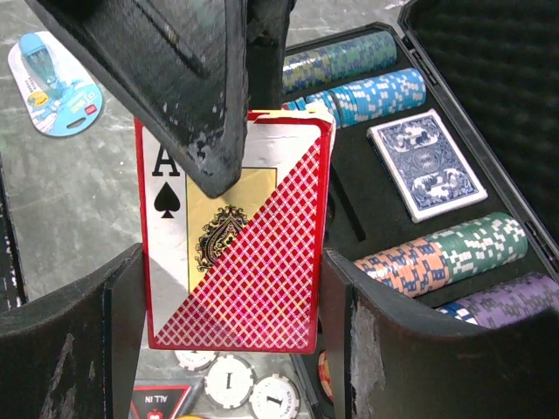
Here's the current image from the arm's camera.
Q1. Which one's nearer, the point at x=224, y=298 or the point at x=441, y=135?
A: the point at x=441, y=135
B: the point at x=224, y=298
A1. B: the point at x=224, y=298

Q2. How far does the point at x=88, y=262 lie from the point of view of this shot?
A: 34 cm
B: 72 cm
C: 151 cm
A2. A: 34 cm

Q3. Where along the depth axis is the point at x=107, y=273, counting from the camera?
A: 21 cm
B: 11 cm
A3. B: 11 cm

Q4. Nearer to camera: the point at x=180, y=378, or the point at x=114, y=184?
A: the point at x=180, y=378
B: the point at x=114, y=184
A4. A: the point at x=180, y=378

Q5. Distance of the point at x=322, y=181 from camera < 9 cm?
A: No
B: Yes
A5. A: No

